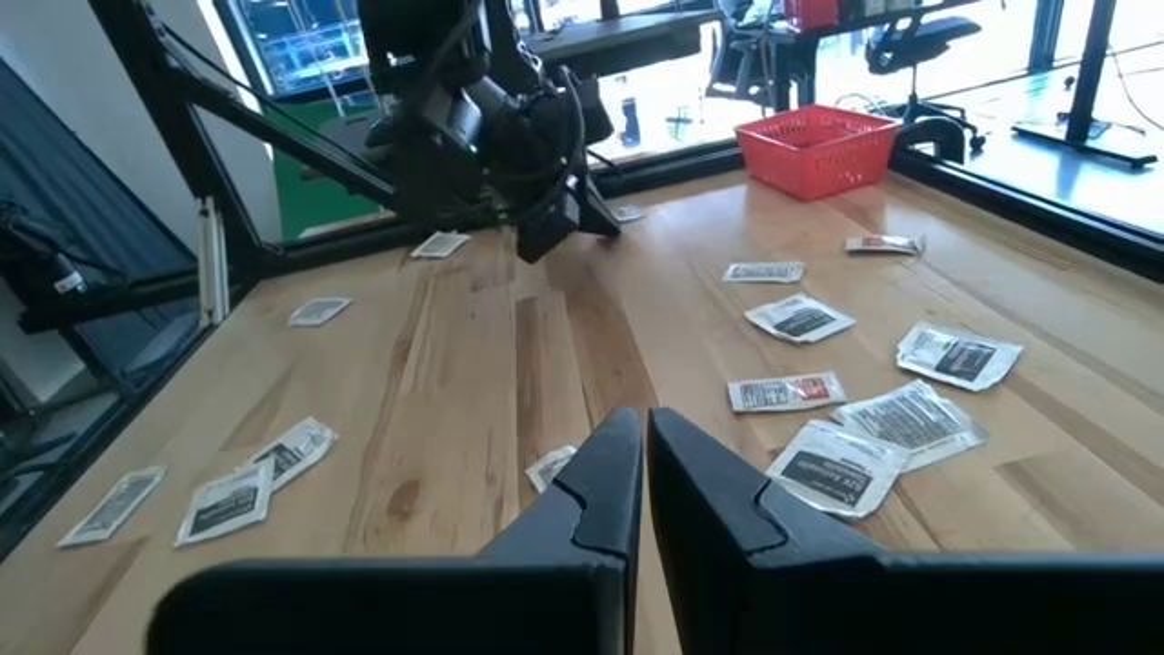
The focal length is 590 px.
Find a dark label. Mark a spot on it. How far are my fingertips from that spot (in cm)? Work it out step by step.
Where the fingertips would meet: at (652, 429), depth ~ 10.9 cm
Dark label: at (819, 472), depth ~ 28.3 cm
Ahead = object depth - fingertip depth = 28.3 - 10.9 = 17.4 cm
Right of the fingertips ~ 9.7 cm
Down from the fingertips ~ 5.0 cm
Straight-line distance = sqrt(ahead**2 + right**2 + down**2) = sqrt(17.4**2 + 9.7**2 + 5.0**2) = 20.5 cm
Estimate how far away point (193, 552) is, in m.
0.321
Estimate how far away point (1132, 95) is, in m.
2.892
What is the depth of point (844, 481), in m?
0.276
